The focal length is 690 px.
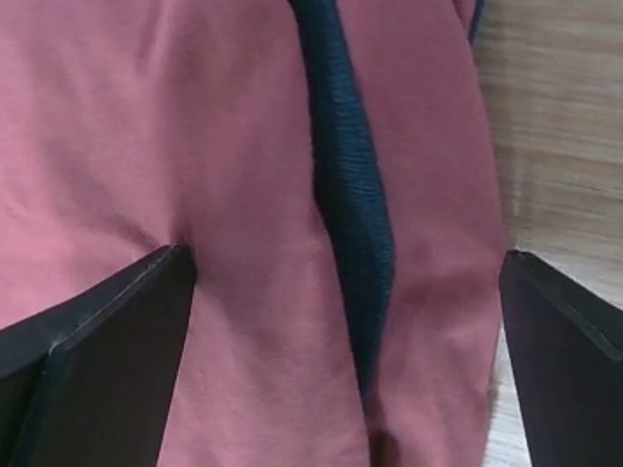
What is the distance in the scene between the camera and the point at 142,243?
14.7 cm

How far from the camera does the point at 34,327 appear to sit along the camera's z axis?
0.098m

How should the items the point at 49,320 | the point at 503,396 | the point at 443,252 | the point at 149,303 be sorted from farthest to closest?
the point at 503,396 → the point at 443,252 → the point at 149,303 → the point at 49,320

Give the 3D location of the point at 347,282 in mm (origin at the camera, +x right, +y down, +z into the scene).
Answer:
(8, 11, 152)

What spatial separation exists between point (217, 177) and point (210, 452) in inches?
2.58

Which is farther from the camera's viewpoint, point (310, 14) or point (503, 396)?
point (503, 396)

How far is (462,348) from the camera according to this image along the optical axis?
0.508 feet

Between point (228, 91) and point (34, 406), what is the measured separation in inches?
2.65

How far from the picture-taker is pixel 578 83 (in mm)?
132

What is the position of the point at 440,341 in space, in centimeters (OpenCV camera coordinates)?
(2.9, 2.4, 15.4)

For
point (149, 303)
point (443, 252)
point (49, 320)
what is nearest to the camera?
point (49, 320)

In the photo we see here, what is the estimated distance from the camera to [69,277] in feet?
0.526

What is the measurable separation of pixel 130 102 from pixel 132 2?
0.061 ft

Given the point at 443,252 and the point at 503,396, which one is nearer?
the point at 443,252

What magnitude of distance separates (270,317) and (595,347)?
72 mm

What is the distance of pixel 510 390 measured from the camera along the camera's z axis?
0.573ft

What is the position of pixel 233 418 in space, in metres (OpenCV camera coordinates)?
(-0.017, 0.040, 0.155)

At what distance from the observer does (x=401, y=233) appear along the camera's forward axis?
142mm

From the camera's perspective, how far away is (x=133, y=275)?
0.403 feet

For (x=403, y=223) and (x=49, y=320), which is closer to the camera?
(x=49, y=320)

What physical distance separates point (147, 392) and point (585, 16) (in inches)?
4.18

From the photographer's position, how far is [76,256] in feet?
0.509

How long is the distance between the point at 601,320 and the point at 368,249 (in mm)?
57
